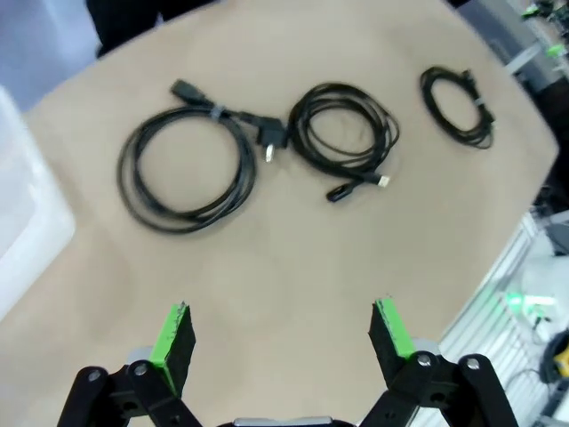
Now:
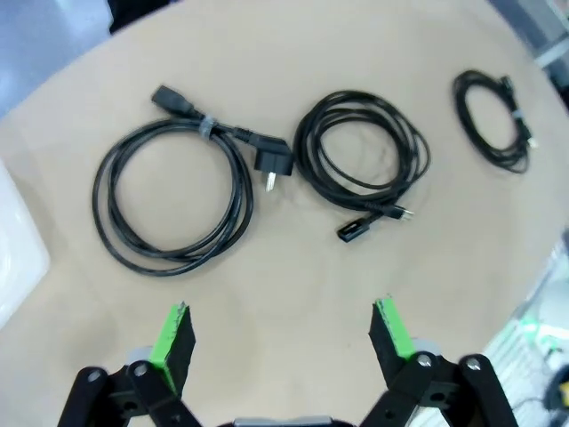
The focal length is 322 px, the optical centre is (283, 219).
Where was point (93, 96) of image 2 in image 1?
[116, 90]
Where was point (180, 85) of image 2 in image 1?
[194, 80]
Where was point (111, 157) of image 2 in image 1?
[134, 138]
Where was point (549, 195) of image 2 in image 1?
[516, 169]
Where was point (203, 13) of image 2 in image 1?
[207, 24]
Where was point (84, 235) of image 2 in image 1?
[110, 202]
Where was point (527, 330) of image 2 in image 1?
[513, 303]
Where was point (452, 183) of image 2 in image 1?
[422, 157]
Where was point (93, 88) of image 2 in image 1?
[116, 84]
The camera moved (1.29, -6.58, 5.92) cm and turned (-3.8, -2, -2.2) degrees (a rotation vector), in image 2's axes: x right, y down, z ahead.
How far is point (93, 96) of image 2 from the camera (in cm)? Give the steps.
In image 1: (116, 90)
Lens distortion: too large to triangulate
Estimated depth ≈ 30.5 cm
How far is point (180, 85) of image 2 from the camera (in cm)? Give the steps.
In image 1: (194, 80)
Lens distortion: too large to triangulate
Estimated depth ≈ 32.2 cm
